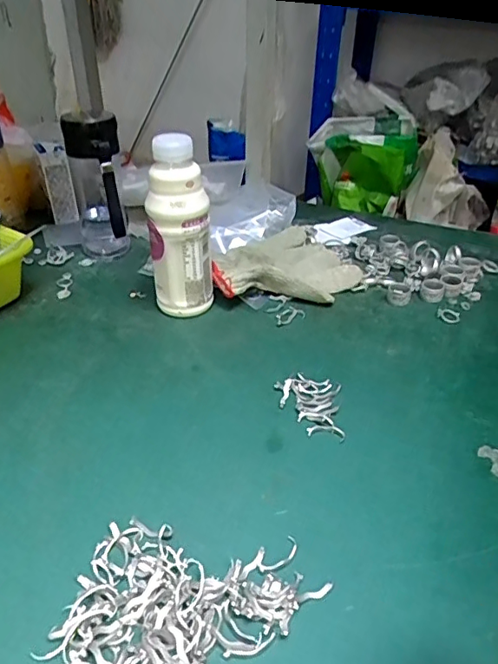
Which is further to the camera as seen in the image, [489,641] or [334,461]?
[334,461]

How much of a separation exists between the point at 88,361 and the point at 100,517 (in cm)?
20.0

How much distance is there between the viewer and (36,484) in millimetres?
414

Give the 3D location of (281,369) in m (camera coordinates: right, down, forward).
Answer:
(0.032, 0.038, 0.527)

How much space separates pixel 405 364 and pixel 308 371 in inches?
3.97

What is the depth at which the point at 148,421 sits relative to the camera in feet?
1.548

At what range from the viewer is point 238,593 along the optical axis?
33.6 cm

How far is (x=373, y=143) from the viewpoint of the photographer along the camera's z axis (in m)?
1.548

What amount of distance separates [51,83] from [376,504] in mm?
2431

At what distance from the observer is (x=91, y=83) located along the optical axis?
34.13 inches

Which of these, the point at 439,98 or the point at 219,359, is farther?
the point at 439,98

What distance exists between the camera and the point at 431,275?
2.209 ft

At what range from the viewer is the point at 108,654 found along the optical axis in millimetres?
310

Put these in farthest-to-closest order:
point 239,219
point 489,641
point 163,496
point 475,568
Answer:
point 239,219, point 163,496, point 475,568, point 489,641

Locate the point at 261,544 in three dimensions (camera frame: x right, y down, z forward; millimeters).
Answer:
(9, 149, 368)

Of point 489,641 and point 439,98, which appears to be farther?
point 439,98

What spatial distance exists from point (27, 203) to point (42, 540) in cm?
58.7

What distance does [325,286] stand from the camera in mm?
650

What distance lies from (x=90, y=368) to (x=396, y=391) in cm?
30.3

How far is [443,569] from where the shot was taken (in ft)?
1.170

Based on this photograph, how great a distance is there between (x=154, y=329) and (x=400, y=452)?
0.296m

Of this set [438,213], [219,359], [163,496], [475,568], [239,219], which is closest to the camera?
[475,568]

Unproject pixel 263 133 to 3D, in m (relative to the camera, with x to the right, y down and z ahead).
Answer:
(0.021, -0.287, 0.765)
